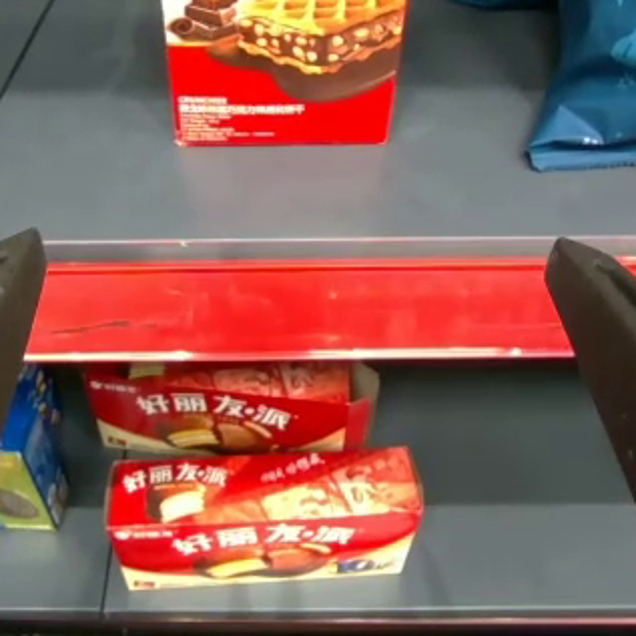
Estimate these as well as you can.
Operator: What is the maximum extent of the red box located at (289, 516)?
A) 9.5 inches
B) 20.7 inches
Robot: A
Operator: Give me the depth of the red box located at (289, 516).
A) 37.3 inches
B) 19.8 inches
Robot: B
